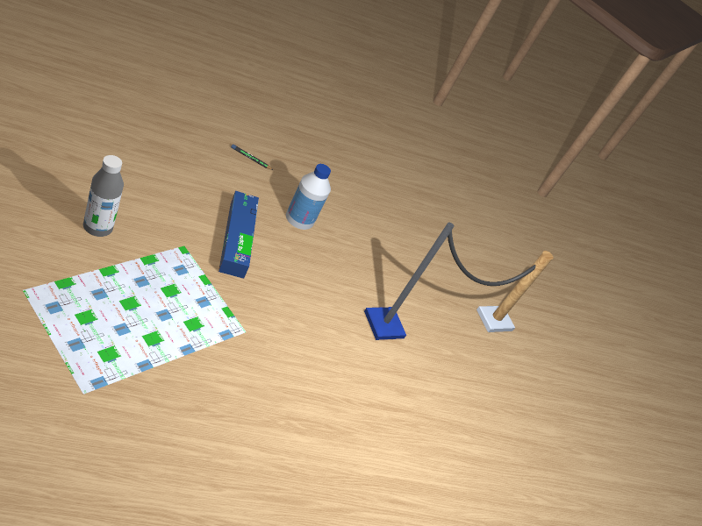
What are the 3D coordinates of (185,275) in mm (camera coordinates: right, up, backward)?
(-292, -22, -1363)

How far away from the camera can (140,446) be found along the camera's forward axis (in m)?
1.118

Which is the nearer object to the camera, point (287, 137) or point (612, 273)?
point (287, 137)

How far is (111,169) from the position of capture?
1.254m

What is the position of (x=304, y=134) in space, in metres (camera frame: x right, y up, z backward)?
(-0.106, 0.296, -1.780)

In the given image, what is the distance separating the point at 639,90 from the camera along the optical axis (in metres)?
2.703

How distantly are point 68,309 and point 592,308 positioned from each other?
44.45 inches

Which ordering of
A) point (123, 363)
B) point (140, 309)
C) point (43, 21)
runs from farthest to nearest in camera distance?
1. point (43, 21)
2. point (140, 309)
3. point (123, 363)

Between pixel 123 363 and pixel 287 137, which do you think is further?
pixel 287 137

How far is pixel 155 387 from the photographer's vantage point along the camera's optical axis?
1.191 m

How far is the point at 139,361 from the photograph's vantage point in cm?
121.1

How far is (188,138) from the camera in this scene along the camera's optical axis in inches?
63.51

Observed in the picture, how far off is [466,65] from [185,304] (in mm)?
1362

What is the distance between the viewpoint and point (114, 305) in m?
1.264

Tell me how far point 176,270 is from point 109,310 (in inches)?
6.04

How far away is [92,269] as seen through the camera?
1.296 m

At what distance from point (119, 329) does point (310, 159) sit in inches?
25.83

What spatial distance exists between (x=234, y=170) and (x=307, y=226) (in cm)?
19.9

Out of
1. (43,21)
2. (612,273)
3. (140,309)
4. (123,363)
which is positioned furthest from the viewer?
(612,273)

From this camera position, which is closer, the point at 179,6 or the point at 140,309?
the point at 140,309

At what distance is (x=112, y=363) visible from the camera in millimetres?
1191

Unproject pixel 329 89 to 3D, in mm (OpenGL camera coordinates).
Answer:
(-54, 436, -1947)

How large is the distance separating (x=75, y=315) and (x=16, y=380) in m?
0.148
